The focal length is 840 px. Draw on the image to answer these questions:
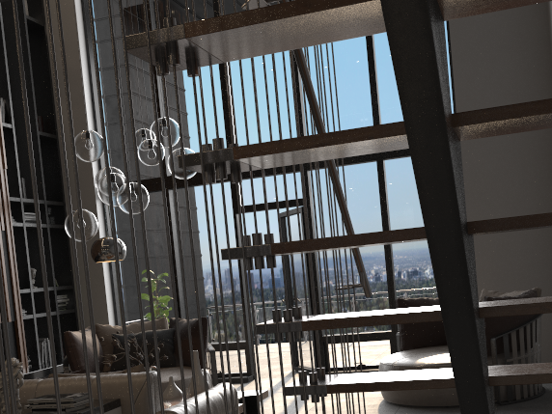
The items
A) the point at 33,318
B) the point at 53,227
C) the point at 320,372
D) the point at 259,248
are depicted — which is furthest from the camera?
the point at 53,227

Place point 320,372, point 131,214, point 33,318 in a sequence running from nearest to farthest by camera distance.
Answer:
point 131,214 < point 320,372 < point 33,318

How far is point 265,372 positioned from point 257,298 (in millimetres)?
17567

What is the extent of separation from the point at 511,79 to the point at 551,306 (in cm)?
717

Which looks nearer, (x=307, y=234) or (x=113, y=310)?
(x=307, y=234)

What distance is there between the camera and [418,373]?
2681 mm

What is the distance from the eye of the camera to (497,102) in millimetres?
9061

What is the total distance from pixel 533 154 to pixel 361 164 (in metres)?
1.82

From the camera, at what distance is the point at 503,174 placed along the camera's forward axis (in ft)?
29.5

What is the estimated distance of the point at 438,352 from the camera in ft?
24.2

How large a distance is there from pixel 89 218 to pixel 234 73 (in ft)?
14.9

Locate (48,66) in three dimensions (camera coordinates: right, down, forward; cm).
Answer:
(-277, -170, 1047)

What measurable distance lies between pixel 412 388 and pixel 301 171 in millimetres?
803

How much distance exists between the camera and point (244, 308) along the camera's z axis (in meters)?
9.86

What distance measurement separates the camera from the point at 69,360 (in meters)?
7.74

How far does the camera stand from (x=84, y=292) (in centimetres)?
1026

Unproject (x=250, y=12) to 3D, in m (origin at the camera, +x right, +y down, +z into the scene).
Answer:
(-0.05, -0.38, 1.73)

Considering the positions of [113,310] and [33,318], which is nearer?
[33,318]

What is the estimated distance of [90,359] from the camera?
310 inches

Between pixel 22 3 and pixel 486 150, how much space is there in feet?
18.1

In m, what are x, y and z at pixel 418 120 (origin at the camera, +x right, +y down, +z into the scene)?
(0.27, -0.16, 1.66)

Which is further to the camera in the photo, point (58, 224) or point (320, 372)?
point (58, 224)

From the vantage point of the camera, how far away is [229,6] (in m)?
10.2
